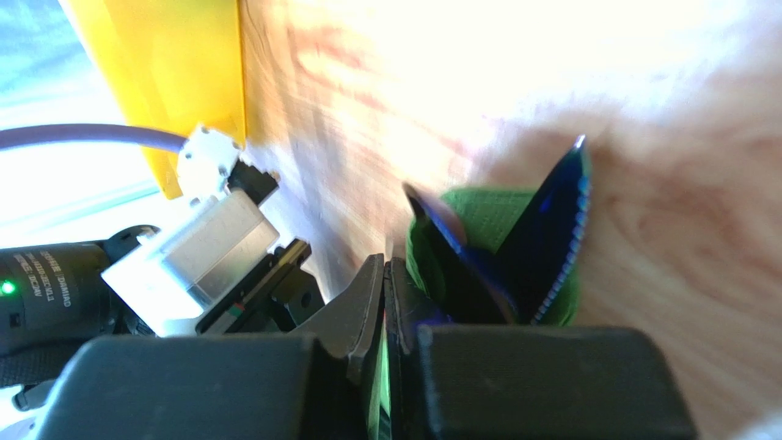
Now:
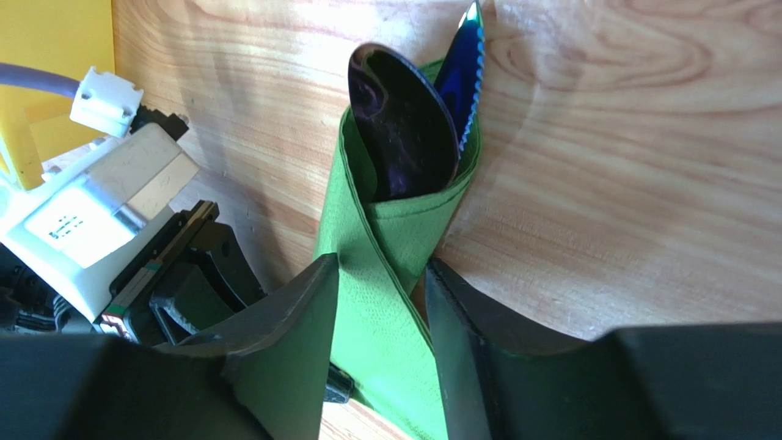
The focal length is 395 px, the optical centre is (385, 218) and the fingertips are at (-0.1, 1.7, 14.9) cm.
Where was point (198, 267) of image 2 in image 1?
[273, 321]
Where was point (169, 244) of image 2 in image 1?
[256, 286]
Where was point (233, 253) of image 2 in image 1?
[313, 302]
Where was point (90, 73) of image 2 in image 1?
[196, 131]
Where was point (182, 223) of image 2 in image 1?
[273, 265]
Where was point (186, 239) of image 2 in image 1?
[270, 286]
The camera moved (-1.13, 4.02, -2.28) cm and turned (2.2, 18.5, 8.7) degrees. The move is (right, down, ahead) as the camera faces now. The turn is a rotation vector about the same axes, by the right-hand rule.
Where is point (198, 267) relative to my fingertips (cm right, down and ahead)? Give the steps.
In image 1: (273, 321)
Lens distortion: small
Corrected for the turn = (273, 321) rotated by (-2.2, -18.5, -8.7) degrees = (136, 384)
Disparity in y = 384 − 267 = 117 px
Pixels from centre = 384 − 218 = 166 px
Depth = (focal length × move down − pixels from centre × move ahead) ÷ disparity = (395 × 4.02 − 166 × (-2.28)) ÷ 117 = (1587.9 − (-378.48)) ÷ 117 = 1966.38 ÷ 117 = 16.8 cm
Right of the camera = (x − centre x) × depth ÷ focal length = (198 − 385) × 16.8 ÷ 395 = -8.0 cm
Down from the camera = (y − centre y) × depth ÷ focal length = (267 − 218) × 16.8 ÷ 395 = 2.1 cm
From the fingertips = (right, down, depth) − fingertips = (-8.0, 2.1, 16.8) − (-0.1, 1.7, 14.9) = (-7.9, 0.4, 1.9) cm
If I closed now, would that point be between the fingertips? no
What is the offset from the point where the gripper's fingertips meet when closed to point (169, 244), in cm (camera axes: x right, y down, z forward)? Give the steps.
In image 1: (256, 286)
Lens distortion: small
Corrected for the turn = (256, 286) rotated by (-2.2, -18.5, -8.7) degrees = (107, 349)
Disparity in y = 349 − 244 = 105 px
Pixels from centre = 349 − 218 = 131 px
Depth = (focal length × move down − pixels from centre × move ahead) ÷ disparity = (395 × 4.02 − 131 × (-2.28)) ÷ 105 = (1587.9 − (-298.68)) ÷ 105 = 1886.58 ÷ 105 = 18.0 cm
Right of the camera = (x − centre x) × depth ÷ focal length = (169 − 385) × 18.0 ÷ 395 = -9.8 cm
Down from the camera = (y − centre y) × depth ÷ focal length = (244 − 218) × 18.0 ÷ 395 = 1.2 cm
From the fingertips = (right, down, depth) − fingertips = (-9.8, 1.2, 18.0) − (-0.1, 1.7, 14.9) = (-9.7, -0.5, 3.1) cm
If I closed now, would that point be between the fingertips? no
